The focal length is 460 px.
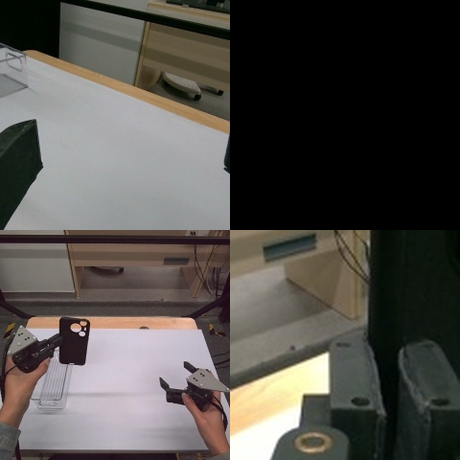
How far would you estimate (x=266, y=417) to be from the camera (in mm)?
499

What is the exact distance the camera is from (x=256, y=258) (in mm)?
1560

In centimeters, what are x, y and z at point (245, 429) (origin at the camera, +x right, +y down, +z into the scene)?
(-10.0, 8.5, 45.2)

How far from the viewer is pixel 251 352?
5.711ft

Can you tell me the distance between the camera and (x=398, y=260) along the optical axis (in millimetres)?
96

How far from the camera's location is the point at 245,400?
0.53 m

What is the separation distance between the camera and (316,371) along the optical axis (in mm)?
572

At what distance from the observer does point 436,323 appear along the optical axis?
0.394ft

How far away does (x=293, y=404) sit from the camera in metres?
0.52

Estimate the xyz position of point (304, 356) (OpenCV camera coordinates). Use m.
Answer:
(-0.155, 0.043, 1.711)

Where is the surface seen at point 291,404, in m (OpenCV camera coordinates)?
(-0.061, 0.068, 0.518)

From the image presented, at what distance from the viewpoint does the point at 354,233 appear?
1748mm
